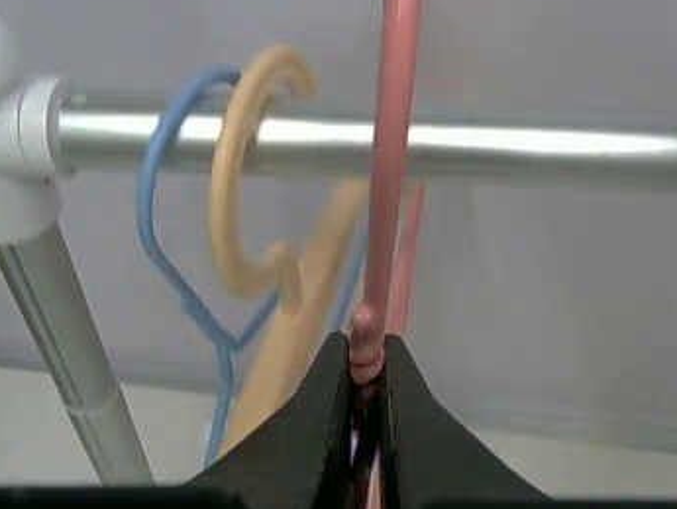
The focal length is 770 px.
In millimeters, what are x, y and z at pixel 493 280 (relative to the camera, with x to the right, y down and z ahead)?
(116, 19, 568)

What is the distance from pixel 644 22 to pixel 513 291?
238 mm

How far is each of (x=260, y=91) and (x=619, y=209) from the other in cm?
37.4

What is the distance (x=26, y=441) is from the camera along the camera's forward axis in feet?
2.361

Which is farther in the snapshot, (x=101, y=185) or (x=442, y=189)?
(x=101, y=185)

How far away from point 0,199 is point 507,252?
1.315ft

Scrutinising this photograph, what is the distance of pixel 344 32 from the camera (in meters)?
0.429

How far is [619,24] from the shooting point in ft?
1.293

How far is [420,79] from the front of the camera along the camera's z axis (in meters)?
0.443

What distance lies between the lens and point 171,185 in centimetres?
55.2

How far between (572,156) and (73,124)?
11.8cm

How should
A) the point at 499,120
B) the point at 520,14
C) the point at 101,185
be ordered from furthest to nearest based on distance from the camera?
the point at 101,185 → the point at 520,14 → the point at 499,120

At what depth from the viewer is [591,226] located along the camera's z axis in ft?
1.678

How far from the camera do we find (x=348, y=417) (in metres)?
0.104

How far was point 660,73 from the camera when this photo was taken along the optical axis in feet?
1.347

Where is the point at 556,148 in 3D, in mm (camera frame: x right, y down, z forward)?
(51, -25, 178)

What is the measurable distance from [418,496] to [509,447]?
635mm

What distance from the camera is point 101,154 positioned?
18.8 centimetres

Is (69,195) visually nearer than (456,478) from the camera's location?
No

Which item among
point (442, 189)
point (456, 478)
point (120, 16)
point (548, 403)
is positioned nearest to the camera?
point (456, 478)

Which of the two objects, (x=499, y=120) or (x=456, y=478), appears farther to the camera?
(x=499, y=120)

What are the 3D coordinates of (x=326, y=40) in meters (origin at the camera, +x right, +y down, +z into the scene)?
(-0.006, -0.121, 0.436)

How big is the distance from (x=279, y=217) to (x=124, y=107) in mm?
370
